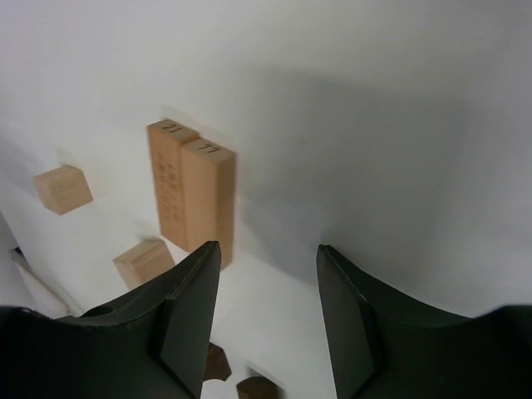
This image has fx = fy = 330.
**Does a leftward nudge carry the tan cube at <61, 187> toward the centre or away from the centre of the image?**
Away from the centre.

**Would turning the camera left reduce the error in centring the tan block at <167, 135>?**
Yes.

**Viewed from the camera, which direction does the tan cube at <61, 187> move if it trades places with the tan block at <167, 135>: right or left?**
Right.

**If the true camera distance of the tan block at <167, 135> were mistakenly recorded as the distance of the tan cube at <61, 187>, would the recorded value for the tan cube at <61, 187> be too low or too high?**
Too low.

